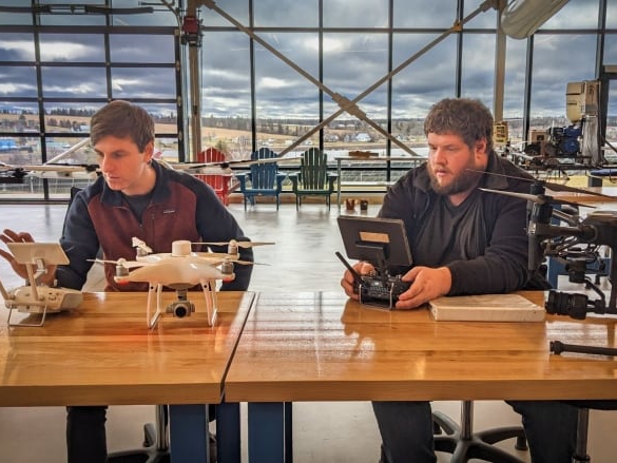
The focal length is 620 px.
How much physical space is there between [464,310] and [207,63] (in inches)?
393

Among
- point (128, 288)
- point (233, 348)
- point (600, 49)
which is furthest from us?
point (600, 49)

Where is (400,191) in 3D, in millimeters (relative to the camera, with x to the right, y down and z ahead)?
(327, -143, 2192)

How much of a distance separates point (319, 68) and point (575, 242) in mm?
9637

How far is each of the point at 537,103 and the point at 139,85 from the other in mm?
6760

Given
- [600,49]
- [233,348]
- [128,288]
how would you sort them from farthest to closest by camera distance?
[600,49], [128,288], [233,348]

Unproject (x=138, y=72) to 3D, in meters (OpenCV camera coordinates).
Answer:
(-2.81, -2.64, 10.43)

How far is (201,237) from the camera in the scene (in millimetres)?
2262

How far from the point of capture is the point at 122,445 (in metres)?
2.45

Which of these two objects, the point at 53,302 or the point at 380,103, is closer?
the point at 53,302

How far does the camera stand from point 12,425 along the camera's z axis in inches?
102

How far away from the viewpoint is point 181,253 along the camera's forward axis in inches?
62.0

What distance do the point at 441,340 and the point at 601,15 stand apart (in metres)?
10.5

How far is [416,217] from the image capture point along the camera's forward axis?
7.14ft

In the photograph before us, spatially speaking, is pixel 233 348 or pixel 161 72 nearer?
pixel 233 348

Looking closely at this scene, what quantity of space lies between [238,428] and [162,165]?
1.24 meters

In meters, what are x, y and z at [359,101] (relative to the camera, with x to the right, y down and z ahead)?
(0.87, -2.22, 10.57)

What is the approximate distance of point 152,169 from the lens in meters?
2.21

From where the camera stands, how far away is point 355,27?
10.5m

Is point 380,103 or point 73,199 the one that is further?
point 380,103

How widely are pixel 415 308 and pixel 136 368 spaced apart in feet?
2.55

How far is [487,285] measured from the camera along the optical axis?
5.90 feet

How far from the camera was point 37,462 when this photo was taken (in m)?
2.30
